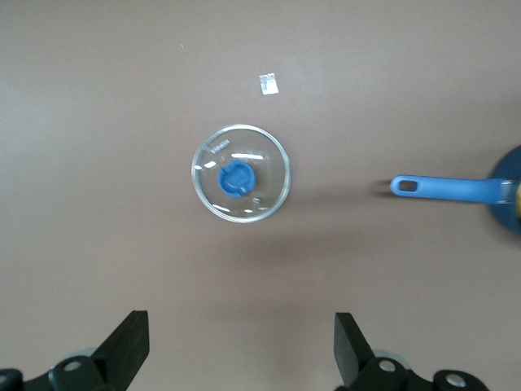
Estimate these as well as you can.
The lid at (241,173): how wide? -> Around 171 mm.
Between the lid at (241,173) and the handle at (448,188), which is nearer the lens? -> The handle.
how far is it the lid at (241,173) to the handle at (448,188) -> Around 301 mm.
